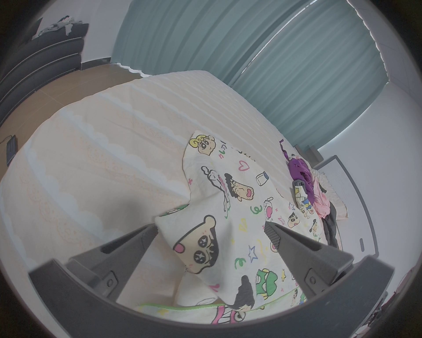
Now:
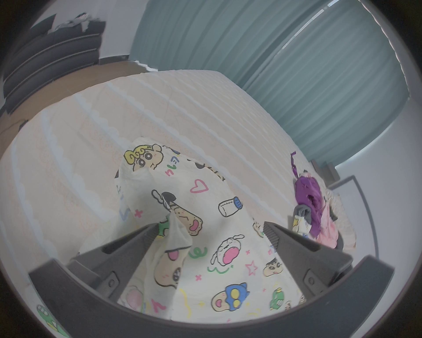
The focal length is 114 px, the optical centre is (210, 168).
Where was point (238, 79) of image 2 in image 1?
[224, 77]
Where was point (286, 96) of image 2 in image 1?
[268, 90]
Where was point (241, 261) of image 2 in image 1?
[274, 216]
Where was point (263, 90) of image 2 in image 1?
[246, 86]
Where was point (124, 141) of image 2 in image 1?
[180, 137]
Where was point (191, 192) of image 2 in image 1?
[240, 170]
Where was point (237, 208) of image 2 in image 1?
[266, 179]
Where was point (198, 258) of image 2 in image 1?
[258, 214]
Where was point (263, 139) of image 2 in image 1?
[259, 131]
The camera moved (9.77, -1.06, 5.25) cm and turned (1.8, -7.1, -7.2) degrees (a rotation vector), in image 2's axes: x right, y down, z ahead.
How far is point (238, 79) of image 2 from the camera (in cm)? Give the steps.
Match in image 1: (224, 77)
Lens distortion: too large to triangulate
Depth ≈ 97.4 cm
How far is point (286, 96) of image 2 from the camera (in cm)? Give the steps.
Match in image 1: (268, 90)
Lens distortion: too large to triangulate
Depth ≈ 92.5 cm
